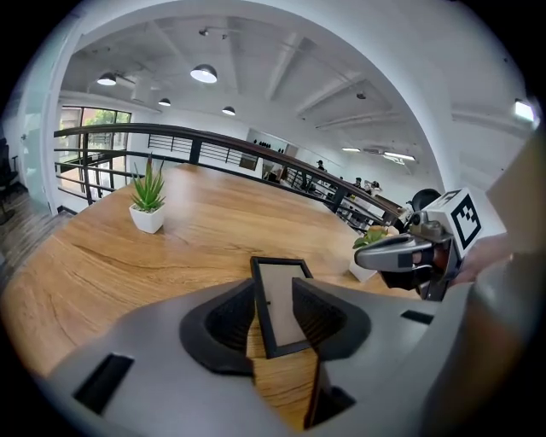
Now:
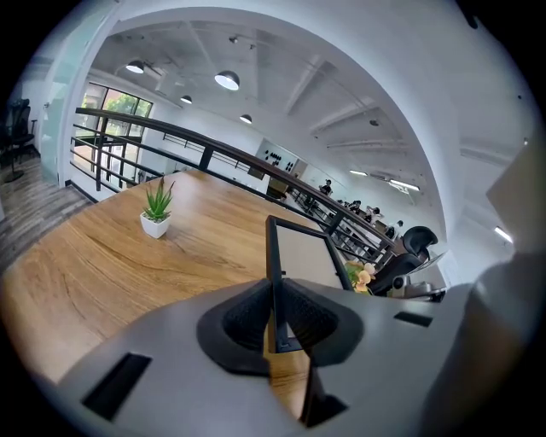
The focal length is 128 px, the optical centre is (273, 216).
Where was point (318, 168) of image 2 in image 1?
[309, 150]
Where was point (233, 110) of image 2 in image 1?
[214, 104]
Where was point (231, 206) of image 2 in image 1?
[231, 192]
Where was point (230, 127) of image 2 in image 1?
[214, 122]
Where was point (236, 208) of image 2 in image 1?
[237, 194]
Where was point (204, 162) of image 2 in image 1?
[194, 156]
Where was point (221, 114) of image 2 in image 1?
[202, 111]
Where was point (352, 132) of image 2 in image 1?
[340, 109]
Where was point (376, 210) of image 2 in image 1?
[374, 184]
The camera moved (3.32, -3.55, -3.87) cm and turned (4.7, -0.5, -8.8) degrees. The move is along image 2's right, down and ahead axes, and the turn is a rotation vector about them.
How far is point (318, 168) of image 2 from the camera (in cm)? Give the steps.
Match in image 1: (309, 150)
Lens distortion: too large to triangulate
Estimated depth ≈ 553.6 cm
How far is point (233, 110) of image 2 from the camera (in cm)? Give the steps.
Match in image 1: (214, 104)
Lens distortion: too large to triangulate
Estimated depth ≈ 423.0 cm
